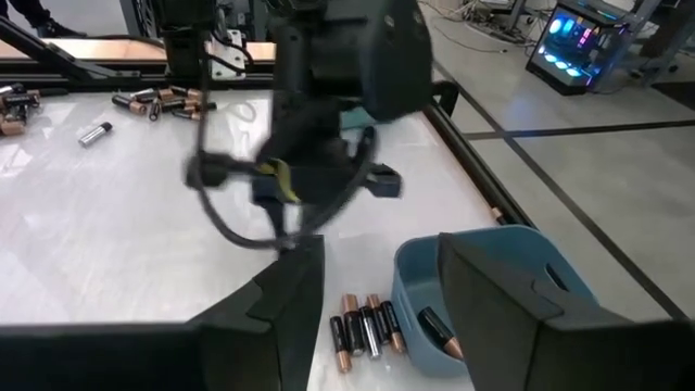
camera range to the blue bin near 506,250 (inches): 13
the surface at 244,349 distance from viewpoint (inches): 2
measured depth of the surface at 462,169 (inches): 19
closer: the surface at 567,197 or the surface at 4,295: surface at 4,295
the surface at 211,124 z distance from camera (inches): 19
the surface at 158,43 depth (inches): 25
